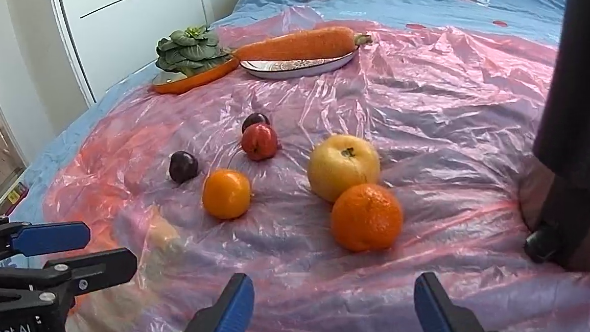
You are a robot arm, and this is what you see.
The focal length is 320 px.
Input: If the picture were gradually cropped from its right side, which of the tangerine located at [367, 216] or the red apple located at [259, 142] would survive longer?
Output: the red apple
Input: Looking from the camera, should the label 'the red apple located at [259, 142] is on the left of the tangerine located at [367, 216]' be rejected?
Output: no
